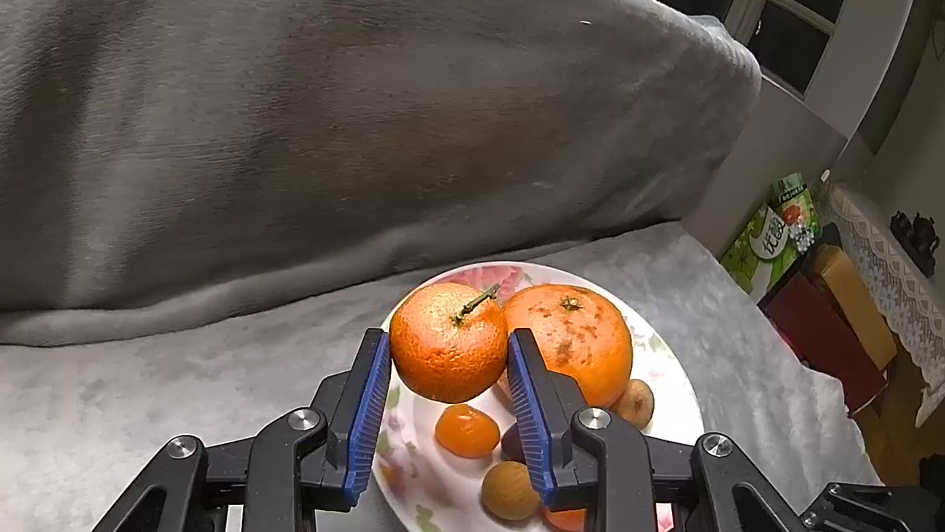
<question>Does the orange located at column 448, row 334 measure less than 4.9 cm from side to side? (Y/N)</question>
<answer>Y</answer>
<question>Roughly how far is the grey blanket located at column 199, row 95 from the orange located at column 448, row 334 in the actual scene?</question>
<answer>Straight-line distance, the grey blanket located at column 199, row 95 to the orange located at column 448, row 334: 11.9 cm.</answer>
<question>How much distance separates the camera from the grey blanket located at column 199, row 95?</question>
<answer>Seen from the camera, the grey blanket located at column 199, row 95 lies at a depth of 12.5 cm.</answer>
